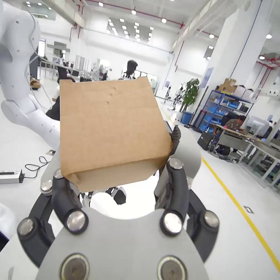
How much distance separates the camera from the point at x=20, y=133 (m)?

About 1.69 metres

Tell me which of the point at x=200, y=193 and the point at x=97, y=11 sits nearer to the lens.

The point at x=200, y=193

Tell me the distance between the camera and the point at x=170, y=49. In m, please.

About 7.04 metres

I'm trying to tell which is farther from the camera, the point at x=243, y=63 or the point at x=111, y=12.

The point at x=111, y=12

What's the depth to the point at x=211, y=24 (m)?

About 5.63 metres

